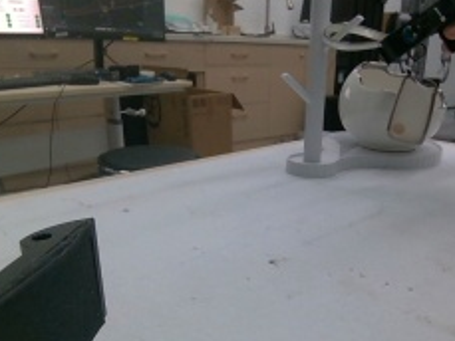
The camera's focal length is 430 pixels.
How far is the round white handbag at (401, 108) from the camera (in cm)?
51.9
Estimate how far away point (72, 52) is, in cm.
225.6
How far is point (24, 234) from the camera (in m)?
0.324
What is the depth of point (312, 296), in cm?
25.3
